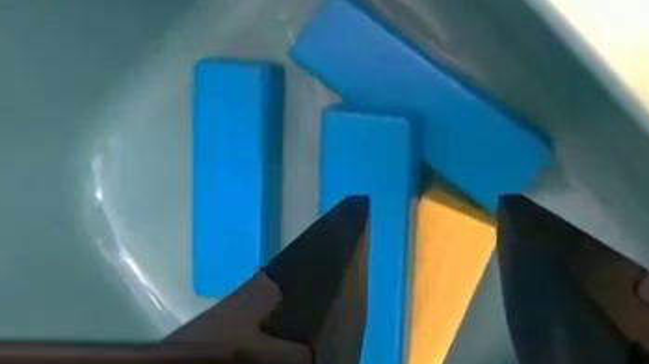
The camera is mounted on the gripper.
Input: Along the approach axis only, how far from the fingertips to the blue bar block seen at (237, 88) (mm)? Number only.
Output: 74
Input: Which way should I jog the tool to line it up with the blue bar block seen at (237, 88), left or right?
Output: left
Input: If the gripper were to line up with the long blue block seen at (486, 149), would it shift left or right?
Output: right
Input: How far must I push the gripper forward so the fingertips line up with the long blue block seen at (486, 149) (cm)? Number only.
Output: 5.2
